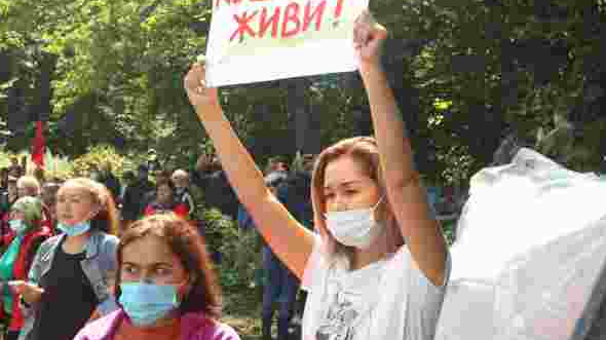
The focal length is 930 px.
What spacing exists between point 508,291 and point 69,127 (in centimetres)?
4682

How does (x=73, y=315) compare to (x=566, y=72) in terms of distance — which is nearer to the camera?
(x=73, y=315)

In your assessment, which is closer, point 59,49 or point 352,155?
point 352,155

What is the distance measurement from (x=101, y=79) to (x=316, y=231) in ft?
67.5

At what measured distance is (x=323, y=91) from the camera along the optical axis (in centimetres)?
2197

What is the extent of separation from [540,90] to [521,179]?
10.5m

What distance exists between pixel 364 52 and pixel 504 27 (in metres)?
12.3

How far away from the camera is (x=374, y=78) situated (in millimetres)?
2762

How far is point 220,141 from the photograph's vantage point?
11.1 feet

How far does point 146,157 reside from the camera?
27.1 metres

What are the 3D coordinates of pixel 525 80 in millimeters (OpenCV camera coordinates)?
(3369, -1354, 13972)

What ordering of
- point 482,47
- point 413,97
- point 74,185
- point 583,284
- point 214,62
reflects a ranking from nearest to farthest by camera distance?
point 583,284, point 214,62, point 74,185, point 482,47, point 413,97

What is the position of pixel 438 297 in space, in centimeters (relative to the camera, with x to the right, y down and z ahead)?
(41, 38, 279)

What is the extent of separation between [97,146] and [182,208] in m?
31.8

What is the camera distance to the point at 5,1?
78.6 ft

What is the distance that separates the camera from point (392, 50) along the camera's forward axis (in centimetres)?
1740

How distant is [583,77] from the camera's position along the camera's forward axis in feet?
41.0

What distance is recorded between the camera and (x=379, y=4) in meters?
17.3

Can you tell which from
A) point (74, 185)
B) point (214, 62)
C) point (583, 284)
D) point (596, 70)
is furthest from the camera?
point (596, 70)

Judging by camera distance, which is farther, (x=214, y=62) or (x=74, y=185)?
(x=74, y=185)

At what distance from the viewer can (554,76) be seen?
1345cm

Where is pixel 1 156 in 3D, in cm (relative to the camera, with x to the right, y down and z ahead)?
(-1123, -50, 3512)

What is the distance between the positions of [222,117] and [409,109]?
16.7 m
